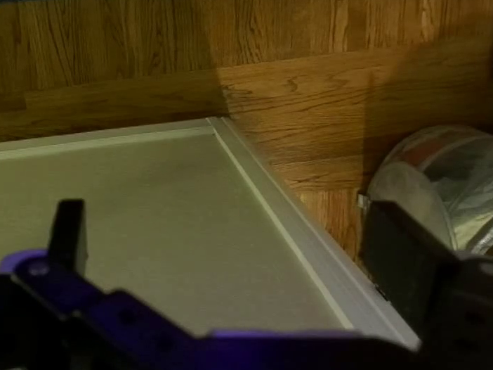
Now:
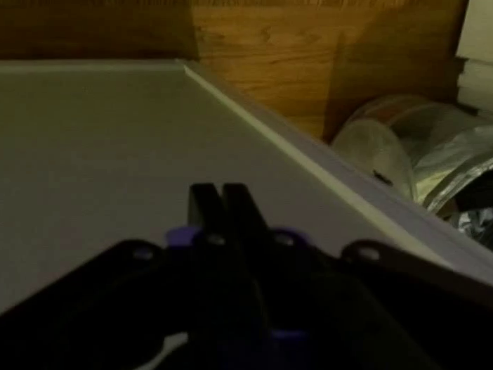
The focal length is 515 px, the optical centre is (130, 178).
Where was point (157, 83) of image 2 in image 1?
[186, 158]
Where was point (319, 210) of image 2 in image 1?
hidden
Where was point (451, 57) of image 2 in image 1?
[492, 84]
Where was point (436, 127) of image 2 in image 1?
[475, 167]
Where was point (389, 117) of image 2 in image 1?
[426, 156]
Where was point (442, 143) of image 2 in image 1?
[482, 186]
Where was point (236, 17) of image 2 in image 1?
[262, 72]
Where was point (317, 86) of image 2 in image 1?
[351, 127]
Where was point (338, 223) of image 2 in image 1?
hidden
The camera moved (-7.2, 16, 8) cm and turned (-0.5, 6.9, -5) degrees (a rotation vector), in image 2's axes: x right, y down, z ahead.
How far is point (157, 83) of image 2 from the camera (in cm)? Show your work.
Same point in image 1: (186, 158)
Lens distortion: small
Without the rotation = (186, 158) rotated by (0.5, -6.9, 5) degrees = (126, 156)
Parallax in y = 156 − 83 = 73 px
Pixels from centre = 156 − 178 = -22 px
Depth = (focal length × move down − pixels from centre × move ahead) ÷ parallax = (515 × 16 − (-22) × 8) ÷ 73 = (8240 − (-176)) ÷ 73 = 8416 ÷ 73 = 115.3 cm
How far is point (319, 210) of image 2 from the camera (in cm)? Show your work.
Same point in image 1: hidden, so can't triangulate
Estimated depth ≈ 52.7 cm
